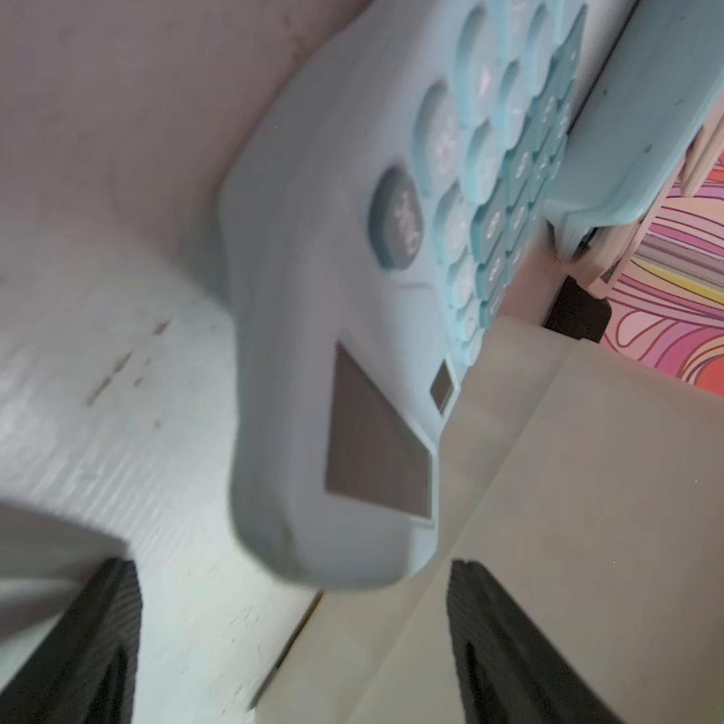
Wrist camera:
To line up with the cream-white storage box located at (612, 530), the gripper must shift right.
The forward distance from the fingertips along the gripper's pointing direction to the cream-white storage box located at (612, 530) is 62 millimeters.
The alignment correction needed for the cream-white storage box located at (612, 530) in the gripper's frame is 114 millimeters to the right and 55 millimeters down.
